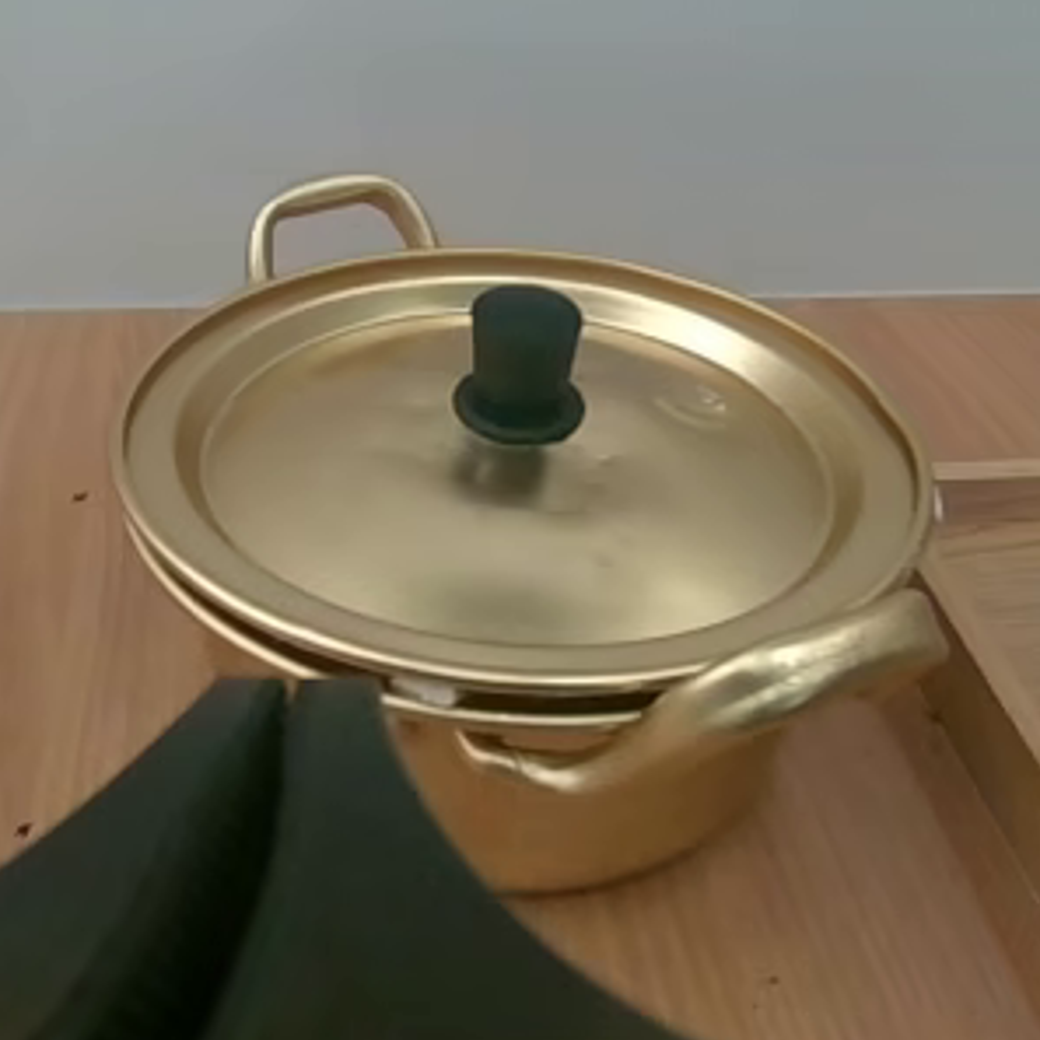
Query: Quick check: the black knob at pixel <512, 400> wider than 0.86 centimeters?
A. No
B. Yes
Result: B
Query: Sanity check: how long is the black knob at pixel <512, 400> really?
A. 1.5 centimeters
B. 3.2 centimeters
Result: B
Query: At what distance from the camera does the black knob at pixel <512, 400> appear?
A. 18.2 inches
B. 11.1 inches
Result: B
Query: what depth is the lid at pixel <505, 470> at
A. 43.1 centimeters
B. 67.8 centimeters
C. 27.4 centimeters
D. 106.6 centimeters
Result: C
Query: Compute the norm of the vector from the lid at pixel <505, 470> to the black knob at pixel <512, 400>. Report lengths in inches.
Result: 0.6 inches
